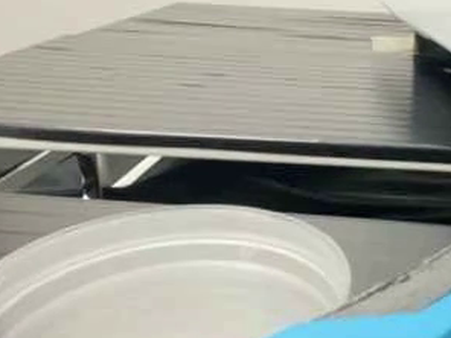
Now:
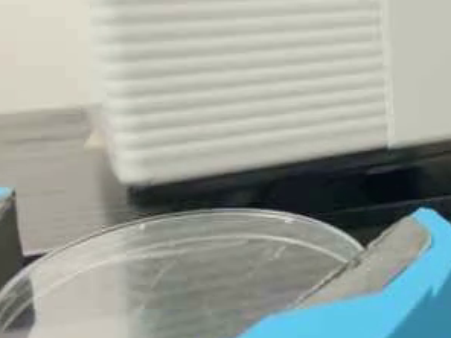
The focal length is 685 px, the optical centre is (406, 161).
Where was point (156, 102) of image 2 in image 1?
out of view
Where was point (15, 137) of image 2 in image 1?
[303, 32]
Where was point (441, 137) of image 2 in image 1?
out of view
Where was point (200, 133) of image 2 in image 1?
out of view
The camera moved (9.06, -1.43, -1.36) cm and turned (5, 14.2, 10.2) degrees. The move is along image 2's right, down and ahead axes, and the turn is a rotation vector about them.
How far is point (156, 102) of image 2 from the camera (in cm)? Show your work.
Same point in image 1: out of view, so can't triangulate
Estimated depth: about 29.2 cm
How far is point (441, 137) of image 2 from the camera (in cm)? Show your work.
Same point in image 1: out of view, so can't triangulate
Estimated depth: about 35.3 cm
